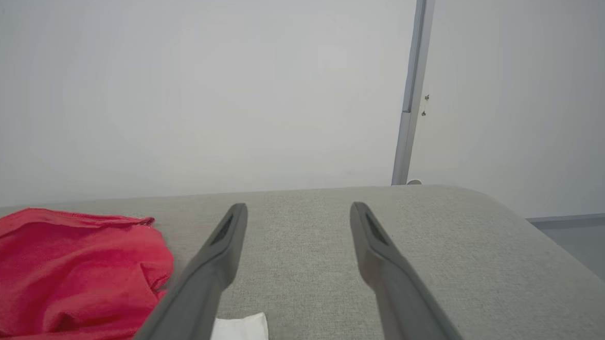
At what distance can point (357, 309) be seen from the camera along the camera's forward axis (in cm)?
24.2

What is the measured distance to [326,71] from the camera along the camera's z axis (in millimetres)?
533

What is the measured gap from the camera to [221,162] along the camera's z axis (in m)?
0.593

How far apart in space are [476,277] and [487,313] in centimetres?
4.4

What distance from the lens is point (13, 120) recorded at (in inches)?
19.77

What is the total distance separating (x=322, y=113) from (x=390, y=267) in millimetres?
517

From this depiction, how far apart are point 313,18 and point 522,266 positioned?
50.2 cm

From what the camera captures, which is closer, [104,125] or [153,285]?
[153,285]

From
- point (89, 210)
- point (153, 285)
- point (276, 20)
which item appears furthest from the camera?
point (276, 20)

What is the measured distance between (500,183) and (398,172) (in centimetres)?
35.7

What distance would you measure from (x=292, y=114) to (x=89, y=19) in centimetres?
42.7

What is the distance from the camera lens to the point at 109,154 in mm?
556

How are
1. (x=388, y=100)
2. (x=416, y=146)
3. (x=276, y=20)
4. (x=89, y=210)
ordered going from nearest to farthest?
1. (x=89, y=210)
2. (x=276, y=20)
3. (x=388, y=100)
4. (x=416, y=146)

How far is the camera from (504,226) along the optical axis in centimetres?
36.7

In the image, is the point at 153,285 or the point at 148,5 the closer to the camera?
the point at 153,285

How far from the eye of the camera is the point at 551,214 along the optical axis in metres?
0.844

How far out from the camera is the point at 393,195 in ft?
1.448

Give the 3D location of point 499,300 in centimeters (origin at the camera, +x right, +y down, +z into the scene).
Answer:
(19.1, 12.7, 25.2)

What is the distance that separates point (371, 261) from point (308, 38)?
51.1 cm

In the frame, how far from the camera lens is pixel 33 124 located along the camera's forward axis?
1.676 ft

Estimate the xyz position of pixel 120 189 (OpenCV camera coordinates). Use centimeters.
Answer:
(-43.7, 4.7, 59.3)

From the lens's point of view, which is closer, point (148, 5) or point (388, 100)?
point (148, 5)

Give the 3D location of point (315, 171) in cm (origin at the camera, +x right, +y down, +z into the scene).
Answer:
(3.0, 0.3, 62.7)
